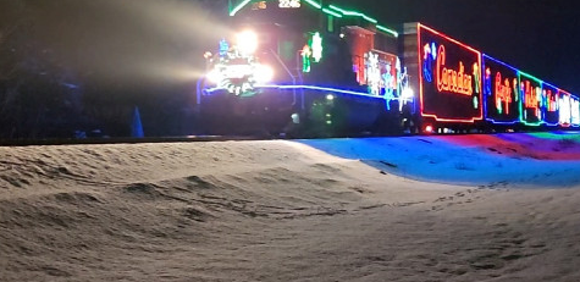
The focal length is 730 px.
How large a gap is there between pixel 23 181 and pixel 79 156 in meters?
1.75

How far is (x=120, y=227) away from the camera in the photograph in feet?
27.0

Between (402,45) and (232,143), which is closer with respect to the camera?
(232,143)

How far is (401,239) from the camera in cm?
832

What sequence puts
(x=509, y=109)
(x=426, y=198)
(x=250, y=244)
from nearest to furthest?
(x=250, y=244) < (x=426, y=198) < (x=509, y=109)

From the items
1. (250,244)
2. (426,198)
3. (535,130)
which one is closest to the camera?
(250,244)

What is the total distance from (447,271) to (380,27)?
50.6 feet

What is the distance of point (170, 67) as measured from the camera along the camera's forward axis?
4312 cm

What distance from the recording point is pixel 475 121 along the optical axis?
28.6 metres

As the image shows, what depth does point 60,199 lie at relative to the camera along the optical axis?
840cm

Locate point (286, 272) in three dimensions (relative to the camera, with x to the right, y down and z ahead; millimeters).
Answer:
(-35, 1230, 6910)

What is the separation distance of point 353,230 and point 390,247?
1.09m

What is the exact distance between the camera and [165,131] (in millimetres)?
34993

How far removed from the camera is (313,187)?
12.0m

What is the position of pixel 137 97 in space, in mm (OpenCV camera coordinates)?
(-8415, -2440, 40185)

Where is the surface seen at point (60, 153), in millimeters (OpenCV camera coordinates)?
(-3346, 172, 10665)

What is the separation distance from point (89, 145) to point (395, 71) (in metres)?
12.5

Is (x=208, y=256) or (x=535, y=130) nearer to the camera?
(x=208, y=256)

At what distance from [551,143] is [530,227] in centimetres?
2376

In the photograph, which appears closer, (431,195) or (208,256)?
(208,256)

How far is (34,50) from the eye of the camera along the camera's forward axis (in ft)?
117

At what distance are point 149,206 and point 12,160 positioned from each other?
2.12 metres

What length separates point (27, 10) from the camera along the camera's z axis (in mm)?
42309
